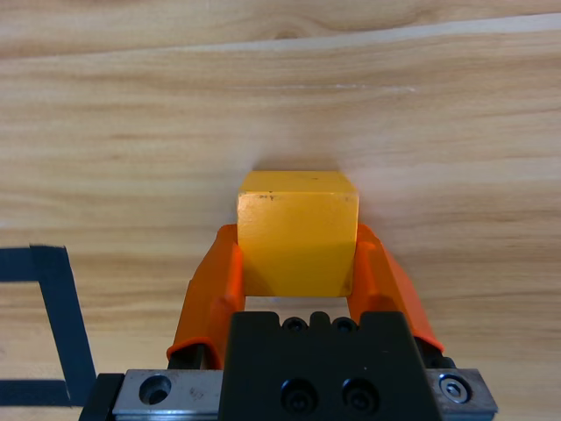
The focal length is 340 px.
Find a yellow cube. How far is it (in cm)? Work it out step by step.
Position in the image: (296, 215)
Opposite edges: (237, 233), (356, 233)
Size in pixels = 356 − 237 = 119 px
Real size ≈ 4.2 cm
Depth = focal length × real size ÷ size in pixels = 340 × 4.2 ÷ 119 = 12.0 cm
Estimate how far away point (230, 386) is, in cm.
6.6
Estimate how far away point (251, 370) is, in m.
0.069
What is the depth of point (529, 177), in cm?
14.5
